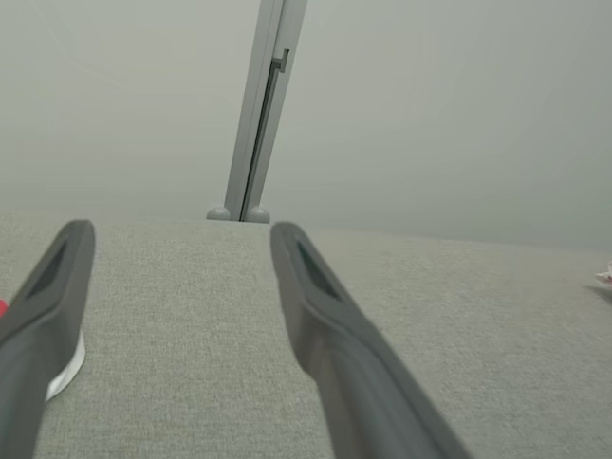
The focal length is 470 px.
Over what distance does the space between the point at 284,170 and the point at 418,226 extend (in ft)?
0.915

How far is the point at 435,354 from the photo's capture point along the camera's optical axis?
347mm

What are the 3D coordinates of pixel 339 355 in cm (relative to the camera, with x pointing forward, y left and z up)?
(7.7, -0.5, -2.0)

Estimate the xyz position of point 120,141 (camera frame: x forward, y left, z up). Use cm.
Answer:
(67.1, 28.1, 13.4)

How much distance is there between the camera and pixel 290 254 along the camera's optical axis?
95mm

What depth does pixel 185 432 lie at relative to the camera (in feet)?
0.770

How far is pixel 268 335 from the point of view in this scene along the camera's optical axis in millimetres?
317

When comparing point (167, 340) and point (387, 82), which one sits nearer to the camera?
point (167, 340)

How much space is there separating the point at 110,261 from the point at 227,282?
3.74 inches

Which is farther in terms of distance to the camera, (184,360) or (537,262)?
(537,262)

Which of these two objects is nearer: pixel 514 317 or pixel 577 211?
pixel 514 317

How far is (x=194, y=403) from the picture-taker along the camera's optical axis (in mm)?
252

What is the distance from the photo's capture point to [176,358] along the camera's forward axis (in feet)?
0.903

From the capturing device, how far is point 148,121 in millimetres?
669

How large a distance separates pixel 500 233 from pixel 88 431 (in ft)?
2.867

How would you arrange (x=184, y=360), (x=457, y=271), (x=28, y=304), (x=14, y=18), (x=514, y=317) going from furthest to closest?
1. (x=14, y=18)
2. (x=457, y=271)
3. (x=514, y=317)
4. (x=184, y=360)
5. (x=28, y=304)

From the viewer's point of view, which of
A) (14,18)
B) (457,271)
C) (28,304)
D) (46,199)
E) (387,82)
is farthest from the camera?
(387,82)

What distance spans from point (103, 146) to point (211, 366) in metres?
0.507

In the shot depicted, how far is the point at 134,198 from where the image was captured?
72.4cm

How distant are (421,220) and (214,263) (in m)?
0.588

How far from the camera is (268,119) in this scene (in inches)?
28.84

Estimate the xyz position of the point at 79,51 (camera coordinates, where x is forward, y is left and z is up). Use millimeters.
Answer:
(592, 312, 250)

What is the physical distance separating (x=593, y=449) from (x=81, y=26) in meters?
0.672
